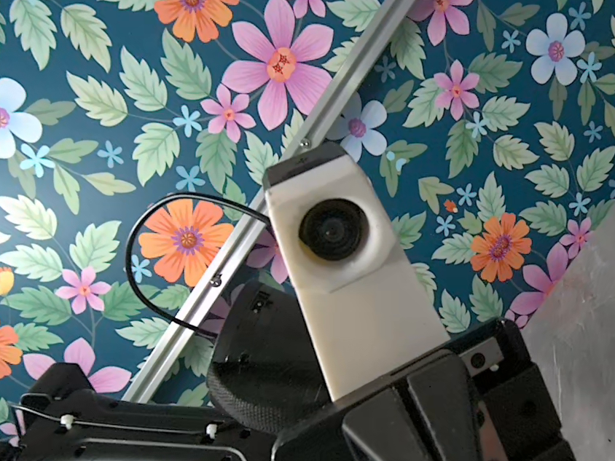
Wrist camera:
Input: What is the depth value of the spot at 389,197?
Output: Looks like 71.3 centimetres.
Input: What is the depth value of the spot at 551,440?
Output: Looks like 16.7 centimetres.
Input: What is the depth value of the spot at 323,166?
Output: Looks like 16.9 centimetres.
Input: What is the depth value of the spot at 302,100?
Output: Looks like 70.0 centimetres.
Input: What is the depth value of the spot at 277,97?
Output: Looks like 70.2 centimetres.
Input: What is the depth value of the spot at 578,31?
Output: Looks like 64.8 centimetres.
